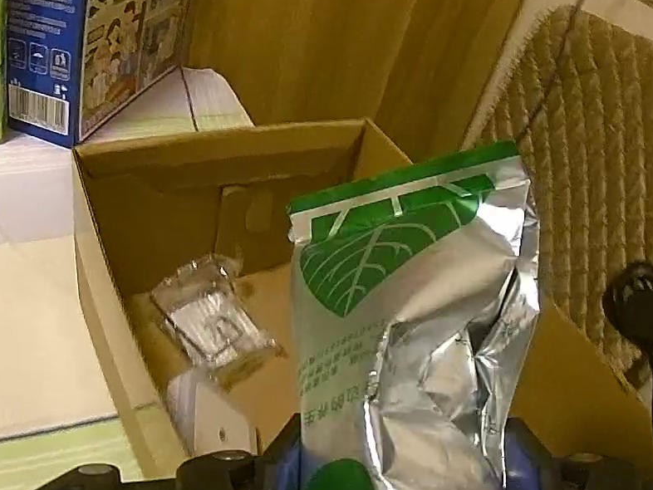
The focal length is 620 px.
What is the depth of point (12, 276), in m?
0.39
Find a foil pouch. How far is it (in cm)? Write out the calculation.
Position in the image: (415, 266)
Edges: (297, 374), (521, 368)
Size in pixels = sqrt((521 - 297)^2 + (374 - 368)^2) = 224 px
Physical size: about 5.0 cm
Depth = focal length * physical size / size in pixels = 620 * 5.0 / 224 = 13.8 cm
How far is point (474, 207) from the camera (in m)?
0.16
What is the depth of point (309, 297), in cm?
14.6
